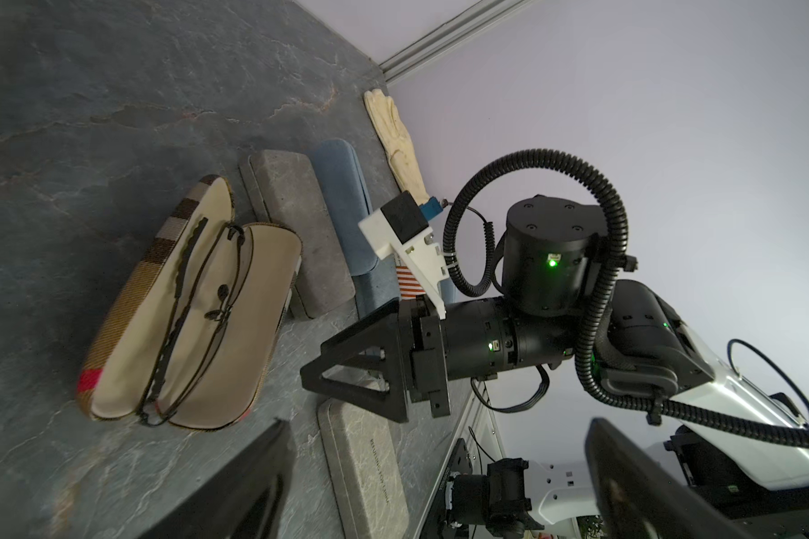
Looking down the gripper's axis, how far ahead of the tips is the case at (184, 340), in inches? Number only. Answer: 3.5
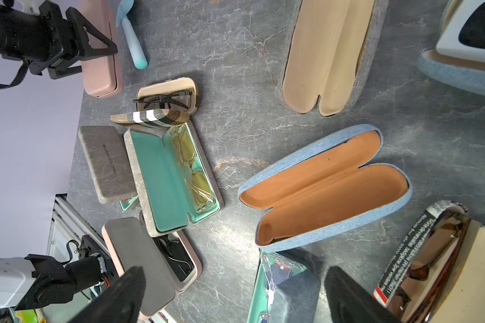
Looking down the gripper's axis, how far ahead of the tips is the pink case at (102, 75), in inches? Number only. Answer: 11.8
